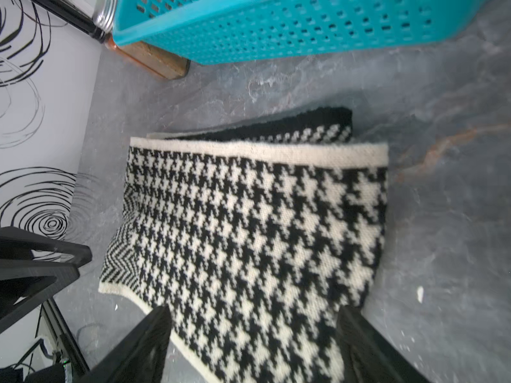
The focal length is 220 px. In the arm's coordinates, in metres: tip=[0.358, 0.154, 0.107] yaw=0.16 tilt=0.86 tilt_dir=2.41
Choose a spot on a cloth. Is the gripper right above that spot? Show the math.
Cloth: at (248, 239)
Going straight down, the gripper lands at: (322, 281)
Offset right in the picture ≈ -0.069 m
Offset up in the picture ≈ 0.028 m
Picture right, in the arm's axes = (cos(yaw), sin(yaw)) = (cos(0.16), sin(0.16)) = (0.987, 0.159)
Picture up, in the arm's axes = (-sin(yaw), cos(yaw)) = (-0.159, 0.987)
Move = offset right × picture right + offset up × picture up = -0.069 × (0.987, 0.159) + 0.028 × (-0.159, 0.987) = (-0.073, 0.017) m
Goal = tip + move = (0.358, 0.154) + (-0.073, 0.017) = (0.285, 0.171) m
Distance to move = √((-0.073)² + 0.017²) = 0.075 m
Lined up (within 0.02 m)? 0.075 ≥ 0.02, so no
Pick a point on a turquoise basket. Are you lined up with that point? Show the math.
Turquoise basket: at (214, 31)
Going straight down, the gripper lands at: (322, 281)
Offset right in the picture ≈ -0.067 m
Offset up in the picture ≈ 0.194 m
Picture right, in the arm's axes = (cos(yaw), sin(yaw)) = (cos(0.16), sin(0.16)) = (0.987, 0.159)
Picture up, in the arm's axes = (-sin(yaw), cos(yaw)) = (-0.159, 0.987)
Move = offset right × picture right + offset up × picture up = -0.067 × (0.987, 0.159) + 0.194 × (-0.159, 0.987) = (-0.097, 0.181) m
Goal = tip + move = (0.358, 0.154) + (-0.097, 0.181) = (0.261, 0.335) m
Distance to move = √((-0.097)² + 0.181²) = 0.205 m
Lined up (within 0.02 m)? 0.205 ≥ 0.02, so no
